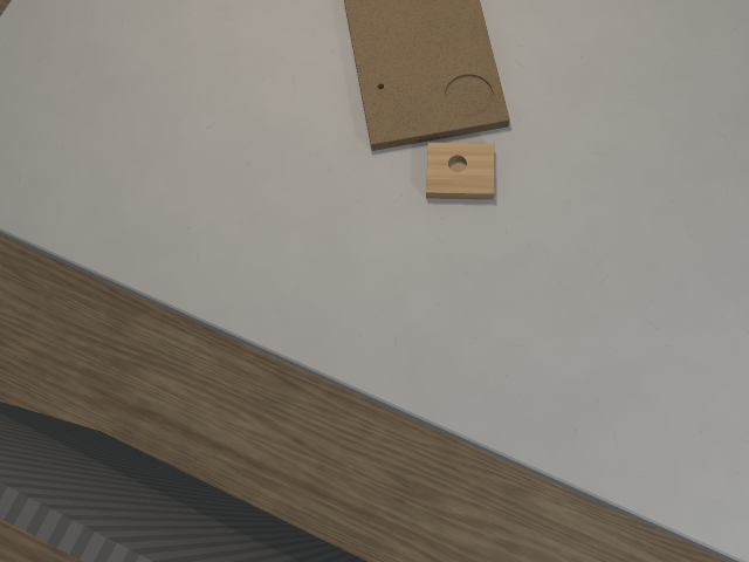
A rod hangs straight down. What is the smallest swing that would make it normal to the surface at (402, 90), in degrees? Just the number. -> 0
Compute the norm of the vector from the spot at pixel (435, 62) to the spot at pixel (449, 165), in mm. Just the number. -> 108
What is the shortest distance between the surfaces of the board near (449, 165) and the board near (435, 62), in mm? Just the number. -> 8
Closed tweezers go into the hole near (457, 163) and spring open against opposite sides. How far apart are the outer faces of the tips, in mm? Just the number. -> 18
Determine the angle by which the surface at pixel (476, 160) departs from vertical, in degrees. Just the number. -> 90
